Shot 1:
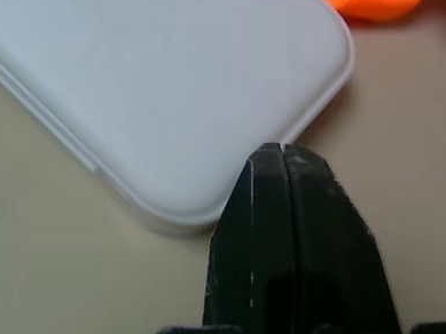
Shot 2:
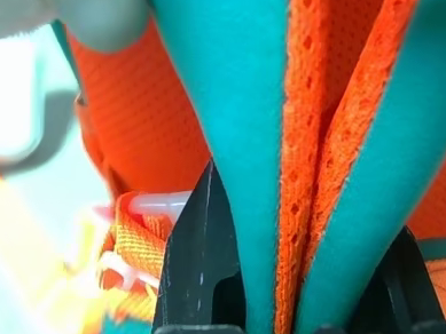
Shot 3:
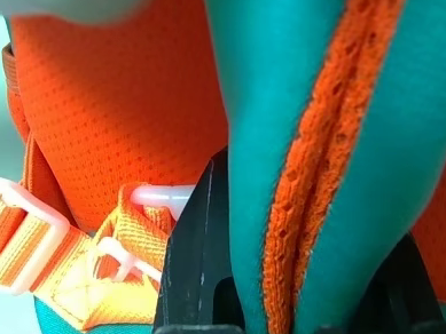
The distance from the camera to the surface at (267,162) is 0.062 m.
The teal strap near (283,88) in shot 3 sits 0.057 m from the camera.
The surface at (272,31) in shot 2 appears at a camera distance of 0.061 m.
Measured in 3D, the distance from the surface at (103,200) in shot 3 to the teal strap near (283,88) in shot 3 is 0.087 m.
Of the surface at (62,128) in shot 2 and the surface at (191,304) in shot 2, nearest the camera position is the surface at (191,304) in shot 2.
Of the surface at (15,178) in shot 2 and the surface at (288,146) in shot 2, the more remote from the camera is the surface at (15,178) in shot 2.
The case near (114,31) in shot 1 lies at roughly 0.132 m from the camera.
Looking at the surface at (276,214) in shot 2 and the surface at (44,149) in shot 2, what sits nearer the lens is the surface at (276,214) in shot 2.
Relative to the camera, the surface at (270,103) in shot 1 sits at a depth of 0.134 m.
